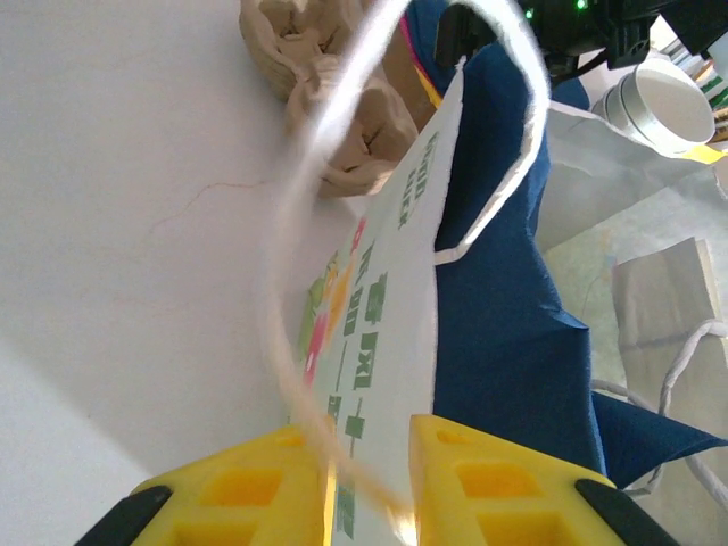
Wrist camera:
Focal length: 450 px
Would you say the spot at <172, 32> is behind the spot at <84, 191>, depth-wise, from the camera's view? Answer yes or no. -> Yes
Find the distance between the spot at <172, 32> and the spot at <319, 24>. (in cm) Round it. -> Approximately 14 centimeters
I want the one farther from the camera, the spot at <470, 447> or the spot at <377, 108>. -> The spot at <377, 108>
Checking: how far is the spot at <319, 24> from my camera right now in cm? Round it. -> Approximately 43 centimeters
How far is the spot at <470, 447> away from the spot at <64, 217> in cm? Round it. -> Approximately 36 centimeters
